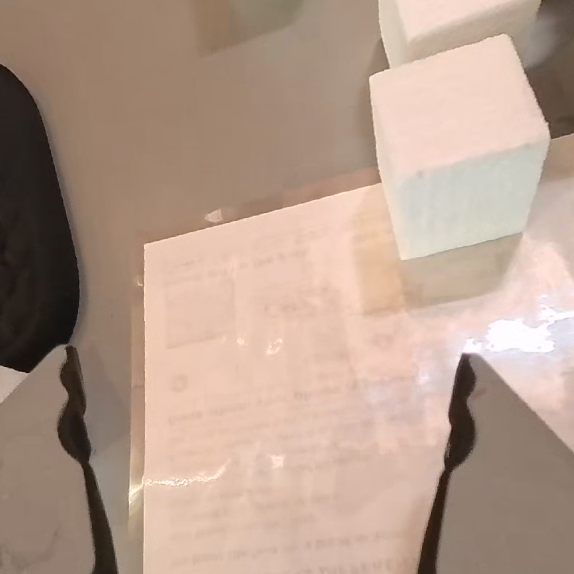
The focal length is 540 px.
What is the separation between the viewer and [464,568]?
6.8cm

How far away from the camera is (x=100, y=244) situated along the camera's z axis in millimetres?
278

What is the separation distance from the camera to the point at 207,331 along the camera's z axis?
0.251 m

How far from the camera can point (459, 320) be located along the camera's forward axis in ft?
0.750

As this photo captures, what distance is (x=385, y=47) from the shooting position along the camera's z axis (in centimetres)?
27.5

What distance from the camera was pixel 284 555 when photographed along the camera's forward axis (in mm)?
207

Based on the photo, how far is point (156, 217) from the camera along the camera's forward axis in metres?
0.277
